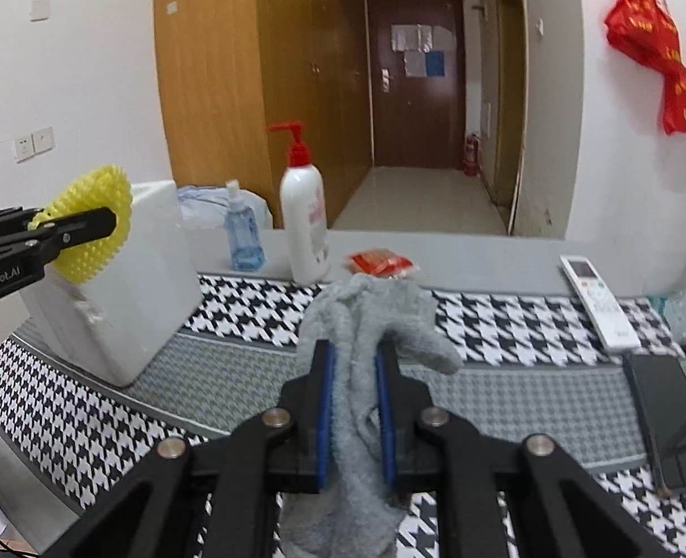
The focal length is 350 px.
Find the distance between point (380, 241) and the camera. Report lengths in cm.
~53.3cm
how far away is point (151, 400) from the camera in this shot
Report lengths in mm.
~285mm
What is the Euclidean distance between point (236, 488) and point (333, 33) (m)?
~2.668m
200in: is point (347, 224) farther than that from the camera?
no
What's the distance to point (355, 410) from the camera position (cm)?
~10.1cm
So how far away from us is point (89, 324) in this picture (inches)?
~9.8in
